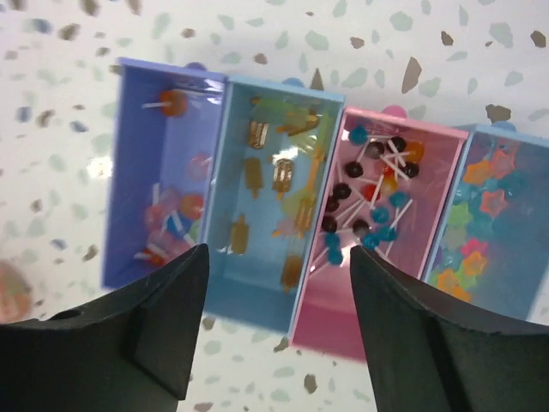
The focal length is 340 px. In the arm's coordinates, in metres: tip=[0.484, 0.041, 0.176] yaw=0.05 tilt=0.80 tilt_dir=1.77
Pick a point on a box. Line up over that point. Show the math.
Box: pixel (269, 172)
Where the gripper would land: (304, 217)
Offset right in the picture ~ -0.030 m
Offset up in the picture ~ 0.038 m
Picture right, in the arm's axes = (cos(yaw), sin(yaw)) = (cos(0.05), sin(0.05)) = (0.999, 0.050)
Picture up, in the arm's axes = (-sin(yaw), cos(yaw)) = (-0.050, 0.999)
Move = offset right * picture right + offset up * picture up = -0.030 * (0.999, 0.050) + 0.038 * (-0.050, 0.999) = (-0.032, 0.036) m
New position = tip + move = (0.484, 0.041) + (-0.032, 0.036) = (0.452, 0.077) m
Length of the move = sqrt((-0.032)**2 + 0.036**2) = 0.048 m
Lined up to begin with (within 0.02 m)? 0.048 >= 0.02, so no
